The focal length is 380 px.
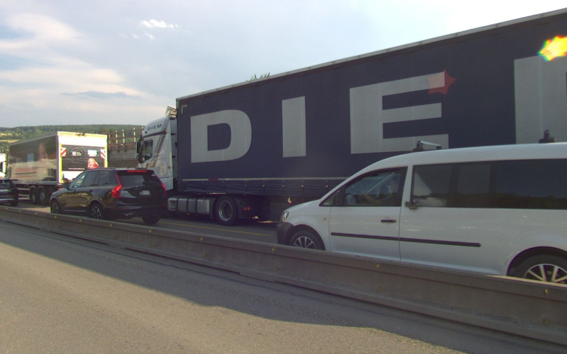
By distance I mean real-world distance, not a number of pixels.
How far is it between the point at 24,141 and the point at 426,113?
23.2 m

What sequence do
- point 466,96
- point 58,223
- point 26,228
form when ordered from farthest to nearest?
point 26,228
point 58,223
point 466,96

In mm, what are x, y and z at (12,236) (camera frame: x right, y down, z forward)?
(-7283, 1559, 9557)

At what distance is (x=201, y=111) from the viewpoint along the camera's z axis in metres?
11.7

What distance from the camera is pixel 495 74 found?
7.12m

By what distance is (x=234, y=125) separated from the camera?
10.8 m

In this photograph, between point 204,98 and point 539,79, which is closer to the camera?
point 539,79

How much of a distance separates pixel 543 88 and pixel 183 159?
9.38m

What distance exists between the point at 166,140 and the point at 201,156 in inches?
79.9

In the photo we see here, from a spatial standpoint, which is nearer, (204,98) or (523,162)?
(523,162)

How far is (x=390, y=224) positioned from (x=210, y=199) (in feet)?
24.7

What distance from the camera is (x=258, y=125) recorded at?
1031cm

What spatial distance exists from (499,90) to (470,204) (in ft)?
11.4

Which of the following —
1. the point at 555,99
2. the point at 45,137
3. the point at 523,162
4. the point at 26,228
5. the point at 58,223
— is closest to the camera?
the point at 523,162

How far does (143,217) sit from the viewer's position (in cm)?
1001

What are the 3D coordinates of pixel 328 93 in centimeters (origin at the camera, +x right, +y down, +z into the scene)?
(103, -191, 905)

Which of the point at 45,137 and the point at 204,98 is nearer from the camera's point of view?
the point at 204,98

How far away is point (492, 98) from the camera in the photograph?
7143 mm

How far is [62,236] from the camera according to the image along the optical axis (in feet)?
30.6

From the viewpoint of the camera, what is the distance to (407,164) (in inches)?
203

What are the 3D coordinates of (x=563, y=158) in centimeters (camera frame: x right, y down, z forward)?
(290, -19, 423)

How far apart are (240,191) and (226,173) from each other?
28.9 inches

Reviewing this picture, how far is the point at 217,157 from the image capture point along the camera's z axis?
1125 centimetres
